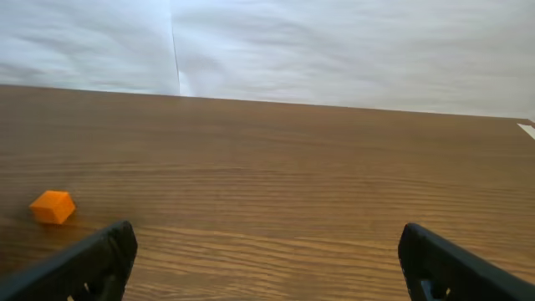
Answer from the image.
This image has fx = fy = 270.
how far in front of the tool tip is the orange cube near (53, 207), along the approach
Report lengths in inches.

approx. 6.4 inches

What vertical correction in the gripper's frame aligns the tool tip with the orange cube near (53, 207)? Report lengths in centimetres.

12.5 centimetres down

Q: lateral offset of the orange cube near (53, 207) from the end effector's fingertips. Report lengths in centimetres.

24.3 centimetres to the left

